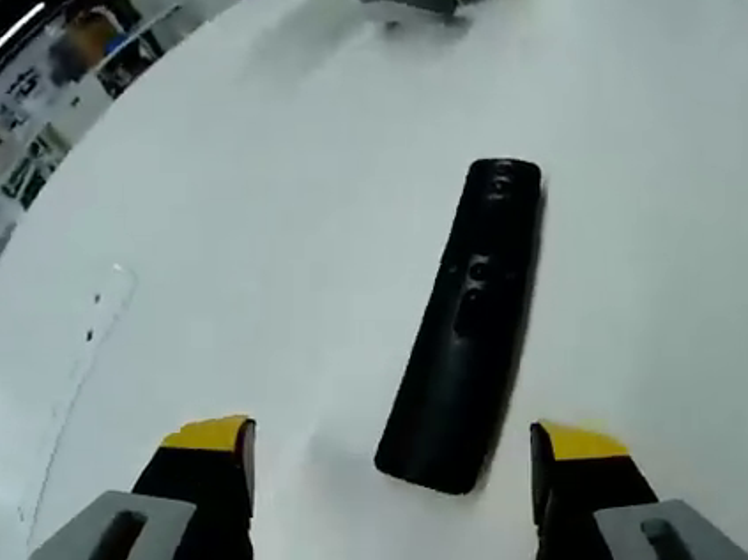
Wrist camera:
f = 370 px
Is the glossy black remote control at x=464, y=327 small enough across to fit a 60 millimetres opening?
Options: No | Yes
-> Yes
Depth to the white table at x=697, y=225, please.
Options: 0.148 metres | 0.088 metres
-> 0.148 metres
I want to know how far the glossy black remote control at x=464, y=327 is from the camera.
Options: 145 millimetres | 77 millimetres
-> 145 millimetres
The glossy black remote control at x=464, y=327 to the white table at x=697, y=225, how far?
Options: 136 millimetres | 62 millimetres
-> 136 millimetres
